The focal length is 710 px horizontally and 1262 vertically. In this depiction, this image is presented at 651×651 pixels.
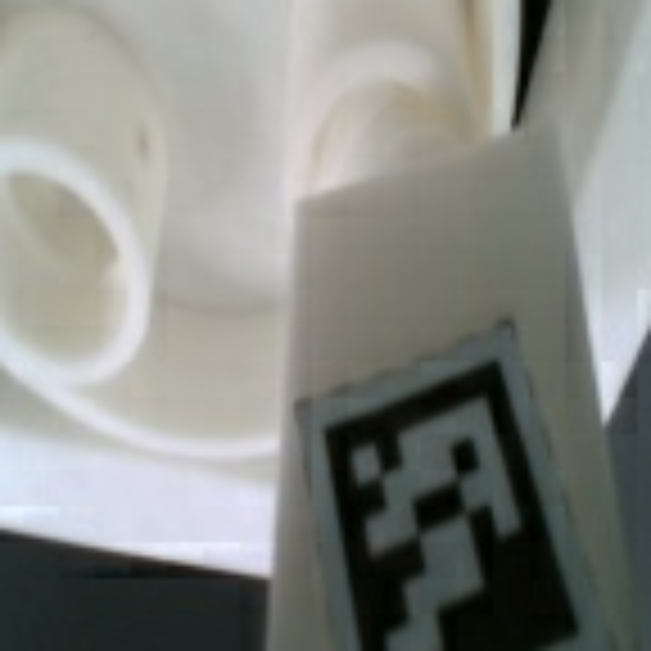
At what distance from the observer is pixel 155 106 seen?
12.7cm

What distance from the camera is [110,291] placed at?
128 mm

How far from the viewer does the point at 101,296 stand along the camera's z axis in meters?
0.13

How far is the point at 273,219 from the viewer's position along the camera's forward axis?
14.2 cm

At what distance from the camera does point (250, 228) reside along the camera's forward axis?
14.3cm

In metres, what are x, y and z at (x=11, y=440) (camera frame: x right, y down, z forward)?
(-0.062, 0.013, 0.148)

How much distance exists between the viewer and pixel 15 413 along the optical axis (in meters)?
0.15

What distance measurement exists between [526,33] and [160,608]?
0.504 ft

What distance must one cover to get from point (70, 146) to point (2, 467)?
0.06 m

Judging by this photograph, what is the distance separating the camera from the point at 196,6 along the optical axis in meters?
0.12

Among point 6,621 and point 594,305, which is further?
point 6,621

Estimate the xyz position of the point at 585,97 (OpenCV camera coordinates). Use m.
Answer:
(0.042, -0.021, 0.115)

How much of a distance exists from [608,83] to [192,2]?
0.220 ft

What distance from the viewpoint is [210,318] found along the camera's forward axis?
0.15m

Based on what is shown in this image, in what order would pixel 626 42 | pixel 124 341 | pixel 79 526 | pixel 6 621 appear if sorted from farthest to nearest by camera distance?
1. pixel 6 621
2. pixel 79 526
3. pixel 124 341
4. pixel 626 42

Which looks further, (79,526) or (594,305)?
(79,526)

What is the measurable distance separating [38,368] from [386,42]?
0.07 m

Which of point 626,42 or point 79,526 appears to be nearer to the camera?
point 626,42

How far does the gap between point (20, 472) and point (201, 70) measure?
63mm

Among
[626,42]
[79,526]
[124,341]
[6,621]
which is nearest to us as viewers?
[626,42]

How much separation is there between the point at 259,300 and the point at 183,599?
95mm

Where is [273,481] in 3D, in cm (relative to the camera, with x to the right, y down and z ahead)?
(-1.1, 1.8, 15.1)

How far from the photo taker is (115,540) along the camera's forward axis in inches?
6.32
